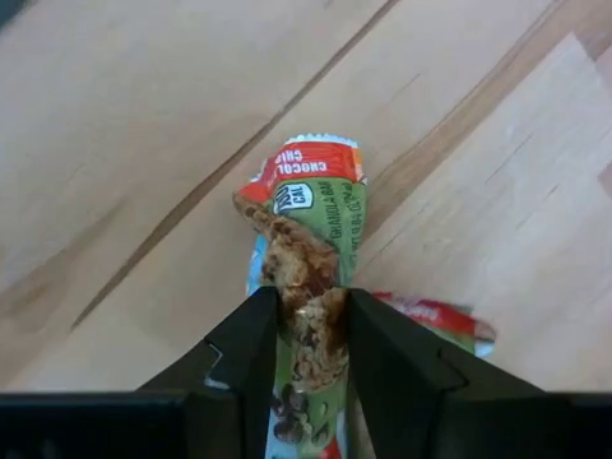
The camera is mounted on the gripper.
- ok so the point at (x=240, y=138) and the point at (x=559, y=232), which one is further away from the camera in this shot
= point at (x=559, y=232)
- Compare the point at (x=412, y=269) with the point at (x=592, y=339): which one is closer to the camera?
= point at (x=412, y=269)
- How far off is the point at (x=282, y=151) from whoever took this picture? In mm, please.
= 107
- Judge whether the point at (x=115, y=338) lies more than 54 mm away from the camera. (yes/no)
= yes
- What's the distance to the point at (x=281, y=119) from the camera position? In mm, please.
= 114
